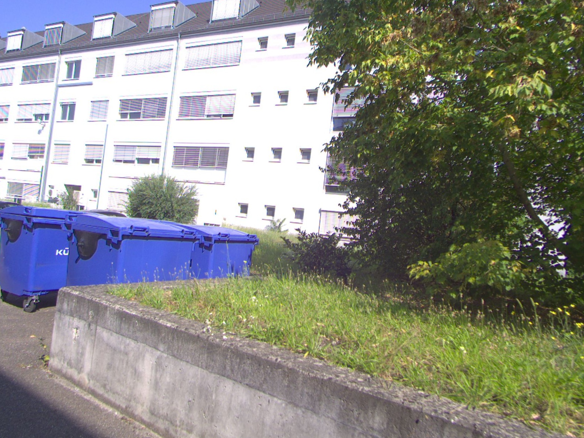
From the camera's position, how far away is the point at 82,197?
25.1 metres

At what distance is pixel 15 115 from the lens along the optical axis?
2978 cm

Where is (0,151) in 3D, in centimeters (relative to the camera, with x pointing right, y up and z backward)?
(-2452, 547, -3056)

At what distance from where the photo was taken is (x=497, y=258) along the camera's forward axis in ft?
12.1

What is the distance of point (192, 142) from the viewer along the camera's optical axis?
74.1ft

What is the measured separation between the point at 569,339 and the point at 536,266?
782mm

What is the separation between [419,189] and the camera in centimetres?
593

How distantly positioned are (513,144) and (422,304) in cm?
206

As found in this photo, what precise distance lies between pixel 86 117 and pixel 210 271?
1051 inches

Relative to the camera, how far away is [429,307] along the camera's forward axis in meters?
4.56

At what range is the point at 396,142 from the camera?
14.6 feet

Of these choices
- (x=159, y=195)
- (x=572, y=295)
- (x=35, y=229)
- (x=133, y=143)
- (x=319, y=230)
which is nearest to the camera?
(x=572, y=295)

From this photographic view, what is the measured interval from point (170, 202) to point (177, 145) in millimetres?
7231

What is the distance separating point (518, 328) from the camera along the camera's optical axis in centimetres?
389

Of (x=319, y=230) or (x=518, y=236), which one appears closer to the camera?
(x=518, y=236)

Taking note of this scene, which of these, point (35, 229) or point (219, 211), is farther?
point (219, 211)

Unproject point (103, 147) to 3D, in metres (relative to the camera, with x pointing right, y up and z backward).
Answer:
(-13.17, 4.79, -25.52)

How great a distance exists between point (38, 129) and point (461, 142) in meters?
33.2

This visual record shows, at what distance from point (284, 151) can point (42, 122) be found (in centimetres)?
2105

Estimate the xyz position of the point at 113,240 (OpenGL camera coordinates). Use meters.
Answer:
(-1.77, -0.21, -3.62)

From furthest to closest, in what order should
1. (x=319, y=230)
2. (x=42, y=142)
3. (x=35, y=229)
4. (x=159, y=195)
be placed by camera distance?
(x=42, y=142) > (x=319, y=230) > (x=159, y=195) > (x=35, y=229)

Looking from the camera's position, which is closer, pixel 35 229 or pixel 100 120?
pixel 35 229

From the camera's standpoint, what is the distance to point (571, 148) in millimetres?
3769
